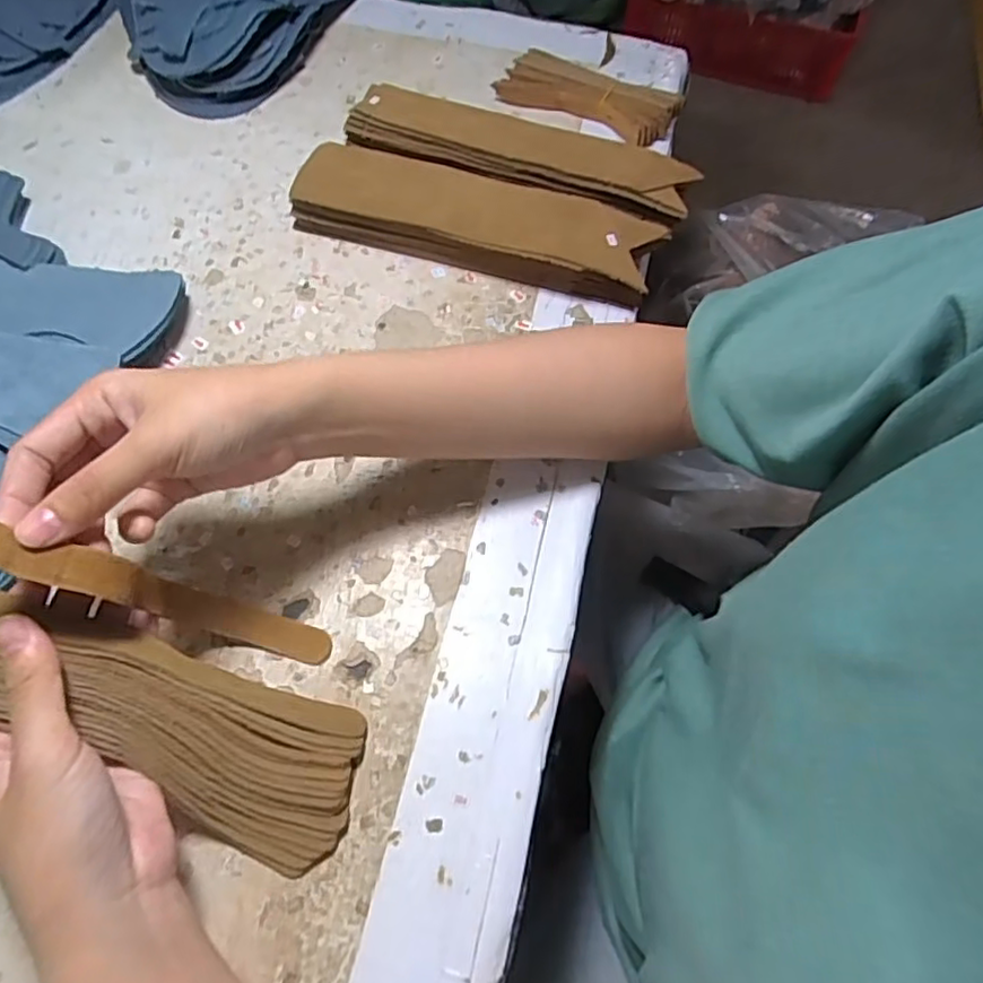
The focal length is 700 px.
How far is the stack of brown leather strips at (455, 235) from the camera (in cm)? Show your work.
Edge pixels: (291, 184), (639, 266)
Physical size ~ 24.1 cm
Size in pixels = sqrt((639 - 291)**2 + (266 - 184)**2) = 358 px
Distance = focal length * physical size / size in pixels = 700 * 24.1 / 358 = 47.1 cm
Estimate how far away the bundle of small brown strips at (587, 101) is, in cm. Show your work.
Edge pixels: (507, 72), (672, 124)
Physical size ~ 13.6 cm
Size in pixels = sqrt((672 - 507)**2 + (124 - 72)**2) = 173 px
Distance = focal length * physical size / size in pixels = 700 * 13.6 / 173 = 55.0 cm
